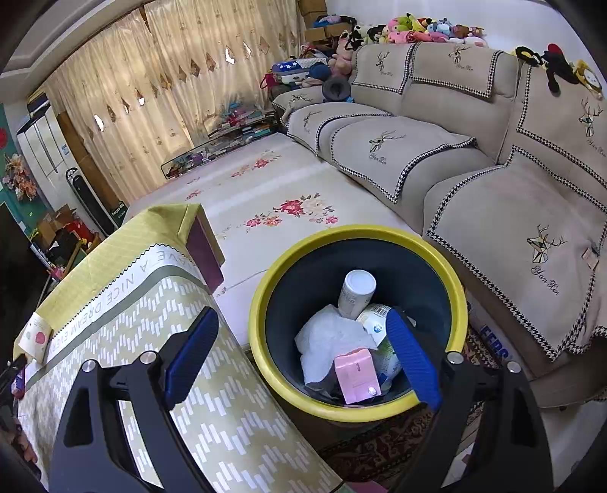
**the depth at point [170, 268] in centimeters? A rough figure will do. Answer in JSON.**
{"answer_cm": 26}

**Tell me the distance between the camera and point [275, 195]. (Unit: centimeters) A rough figure will do. Answer in JSON.**
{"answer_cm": 133}

**Point [131, 310] vs point [259, 147]: is the first one farther from the camera? Answer in JSON.**
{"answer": false}

**is point [360, 315] closer than 40 cm to the camera
Answer in JSON.**
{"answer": true}

